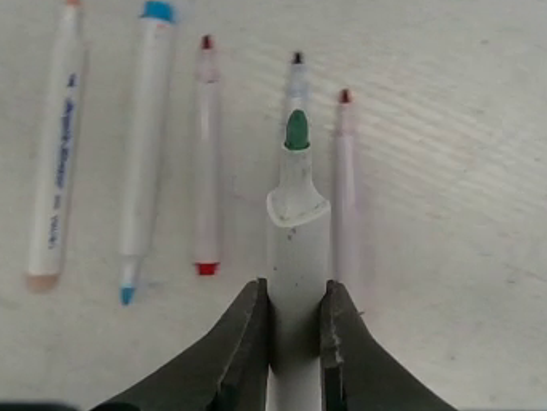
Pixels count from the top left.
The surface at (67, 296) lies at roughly 0.250 m from the camera.
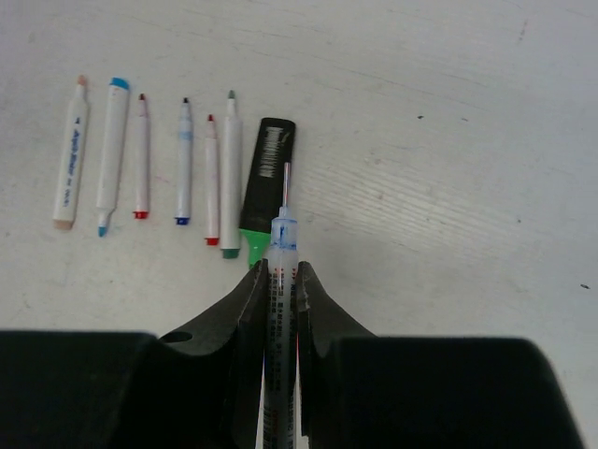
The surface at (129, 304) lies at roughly 0.261 m from the camera.
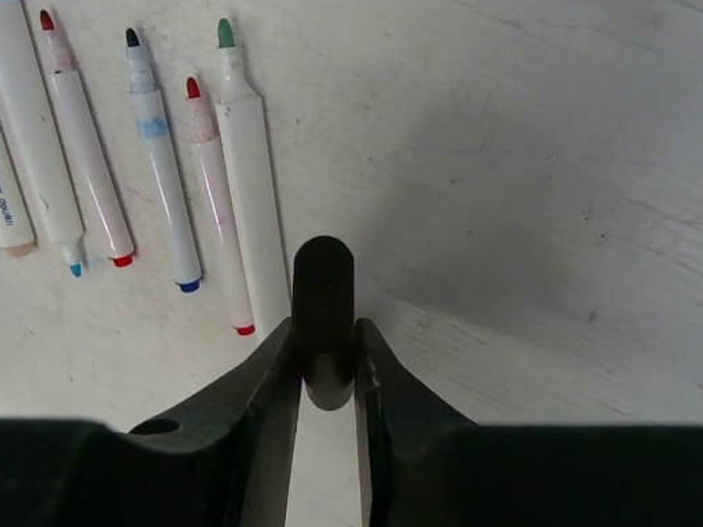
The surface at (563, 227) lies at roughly 0.128 m from the camera.
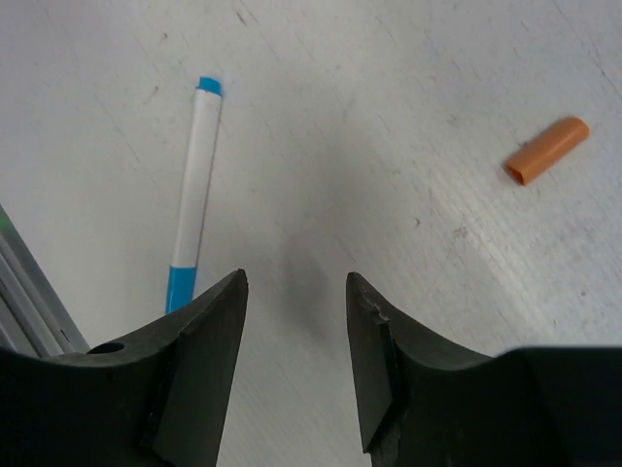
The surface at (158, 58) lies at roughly 0.191 m from the camera.
